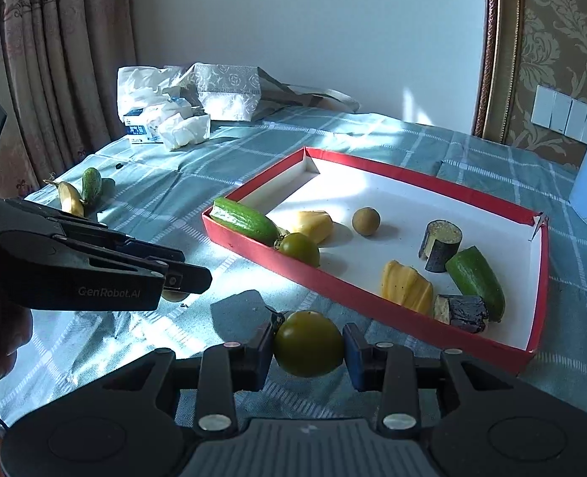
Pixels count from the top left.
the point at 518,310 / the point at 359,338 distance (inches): 8.0
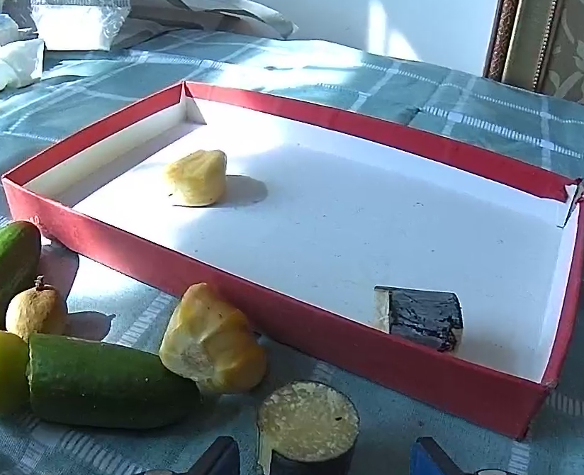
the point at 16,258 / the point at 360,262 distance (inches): 7.2
